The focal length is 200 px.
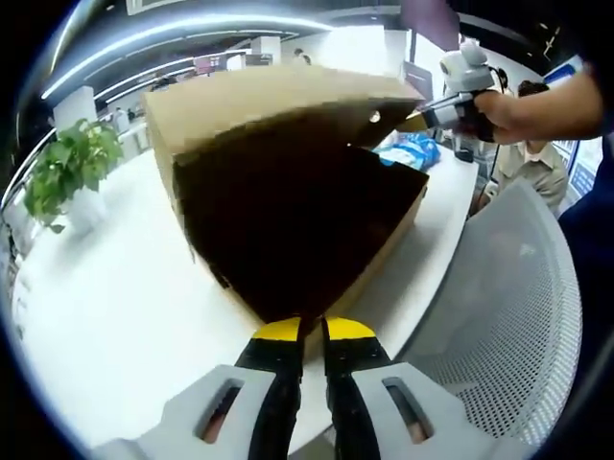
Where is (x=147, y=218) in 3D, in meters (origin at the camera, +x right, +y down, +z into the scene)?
(-0.359, -0.020, 0.324)

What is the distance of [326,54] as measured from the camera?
353.0 cm

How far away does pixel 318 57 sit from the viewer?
364.0cm

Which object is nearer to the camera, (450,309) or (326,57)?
(450,309)

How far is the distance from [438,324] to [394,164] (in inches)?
9.11

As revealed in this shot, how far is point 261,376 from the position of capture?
5.6cm

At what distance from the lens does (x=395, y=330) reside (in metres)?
0.190

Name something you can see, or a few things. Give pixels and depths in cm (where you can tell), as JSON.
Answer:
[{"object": "hinged lid", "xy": [259, 101]}, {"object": "white mesh chair", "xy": [508, 316]}, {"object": "brown cardboard shoe box", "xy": [297, 240], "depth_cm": 27.8}, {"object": "white table", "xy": [106, 297]}]

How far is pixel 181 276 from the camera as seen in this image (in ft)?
0.767

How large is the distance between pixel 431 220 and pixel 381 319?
218 millimetres

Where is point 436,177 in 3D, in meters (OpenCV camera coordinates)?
(0.323, -0.134, 0.454)

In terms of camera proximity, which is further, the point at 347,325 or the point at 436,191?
the point at 436,191

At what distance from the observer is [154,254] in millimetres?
258

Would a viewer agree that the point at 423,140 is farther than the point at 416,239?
Yes

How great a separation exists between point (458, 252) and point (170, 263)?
0.467 m

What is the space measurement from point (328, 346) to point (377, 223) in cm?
25.2

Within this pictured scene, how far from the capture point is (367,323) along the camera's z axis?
0.199 m

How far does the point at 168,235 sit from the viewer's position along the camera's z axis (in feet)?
0.958
